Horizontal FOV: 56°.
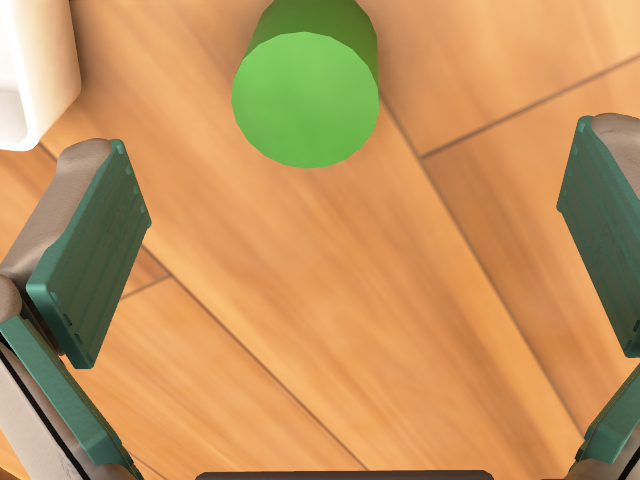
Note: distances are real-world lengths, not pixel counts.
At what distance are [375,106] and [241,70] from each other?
4.4cm

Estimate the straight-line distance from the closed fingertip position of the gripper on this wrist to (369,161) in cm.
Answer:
12.4

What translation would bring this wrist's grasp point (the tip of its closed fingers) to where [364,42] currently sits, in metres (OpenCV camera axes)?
(0.008, -0.049, 0.060)

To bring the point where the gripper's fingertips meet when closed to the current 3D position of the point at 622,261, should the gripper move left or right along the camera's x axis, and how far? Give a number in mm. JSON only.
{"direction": "right", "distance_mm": 47}

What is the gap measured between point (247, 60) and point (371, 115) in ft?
0.141

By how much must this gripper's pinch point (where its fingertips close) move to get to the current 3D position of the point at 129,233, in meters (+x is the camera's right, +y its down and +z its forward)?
(-0.048, 0.014, -0.004)

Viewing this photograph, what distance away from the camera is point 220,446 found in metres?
0.407

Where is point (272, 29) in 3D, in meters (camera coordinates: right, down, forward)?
(-0.015, -0.066, 0.187)

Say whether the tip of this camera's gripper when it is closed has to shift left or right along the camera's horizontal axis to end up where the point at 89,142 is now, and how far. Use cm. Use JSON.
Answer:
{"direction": "left", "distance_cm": 5.5}

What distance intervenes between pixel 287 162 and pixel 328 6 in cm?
5.3

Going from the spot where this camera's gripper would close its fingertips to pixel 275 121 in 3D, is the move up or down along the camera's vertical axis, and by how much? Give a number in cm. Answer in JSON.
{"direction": "up", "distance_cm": 2.4}

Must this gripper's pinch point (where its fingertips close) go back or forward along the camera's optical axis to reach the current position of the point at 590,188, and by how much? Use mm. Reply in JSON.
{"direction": "back", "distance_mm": 17}

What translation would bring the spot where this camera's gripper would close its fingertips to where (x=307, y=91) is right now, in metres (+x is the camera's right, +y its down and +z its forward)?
(-0.010, -0.032, 0.055)

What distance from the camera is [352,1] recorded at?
213 mm

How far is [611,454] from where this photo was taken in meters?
0.074

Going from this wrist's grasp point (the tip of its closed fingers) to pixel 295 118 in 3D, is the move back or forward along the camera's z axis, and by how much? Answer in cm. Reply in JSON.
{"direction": "forward", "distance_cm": 6.1}

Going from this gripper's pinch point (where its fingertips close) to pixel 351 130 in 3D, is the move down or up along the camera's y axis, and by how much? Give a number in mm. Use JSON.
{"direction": "up", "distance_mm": 21}

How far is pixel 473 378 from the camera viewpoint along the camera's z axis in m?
0.344

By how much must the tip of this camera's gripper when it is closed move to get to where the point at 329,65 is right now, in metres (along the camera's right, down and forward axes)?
(-0.003, -0.038, 0.049)

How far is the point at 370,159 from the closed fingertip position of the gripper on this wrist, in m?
0.124
